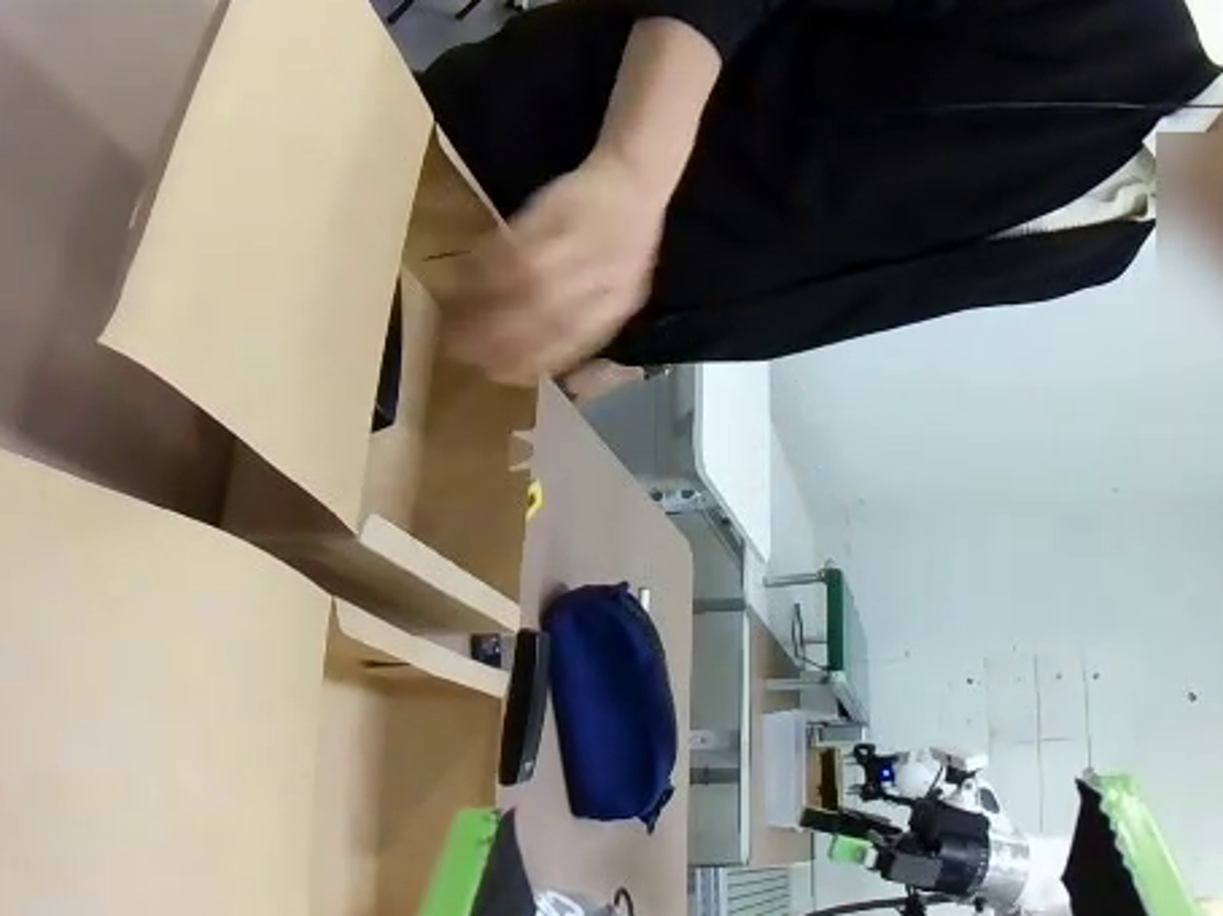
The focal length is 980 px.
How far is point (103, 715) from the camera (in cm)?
25.1
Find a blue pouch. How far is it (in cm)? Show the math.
Position in the image: (618, 726)
Endpoints: (593, 584), (632, 818)
Size in pixels = sqrt((632 - 593)^2 + (818 - 584)^2) = 237 px
Physical size: about 22.0 cm
Distance from the camera = focal length * physical size / size in pixels = 980 * 22.0 / 237 = 91.0 cm
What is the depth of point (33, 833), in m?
0.215
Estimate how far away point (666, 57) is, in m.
0.554
